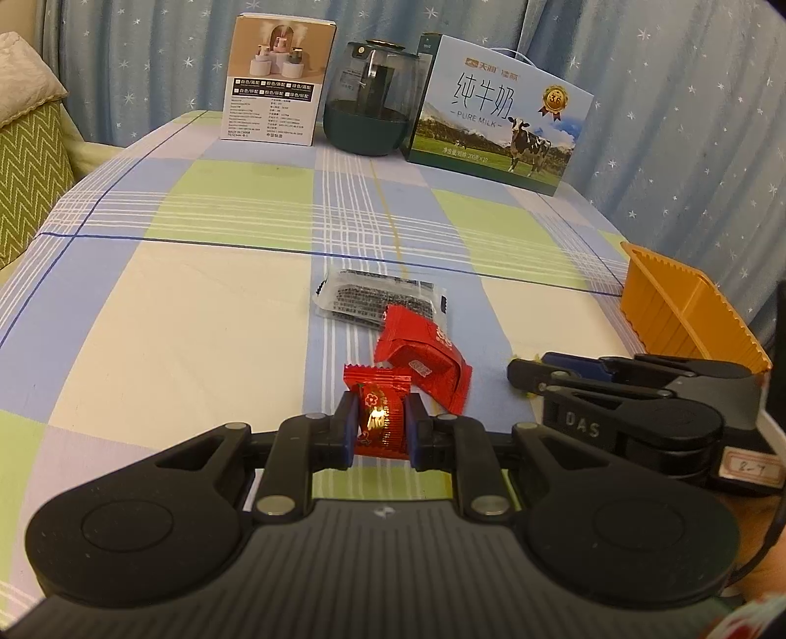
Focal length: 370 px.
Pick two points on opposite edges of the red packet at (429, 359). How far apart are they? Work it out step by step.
Real size ≈ 6.6 cm
Endpoints: (382, 328), (470, 386)
Apparent size = sqrt((470 - 382)^2 + (386 - 328)^2) = 105 px
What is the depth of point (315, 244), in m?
0.298
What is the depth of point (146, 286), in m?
0.219
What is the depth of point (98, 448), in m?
0.134
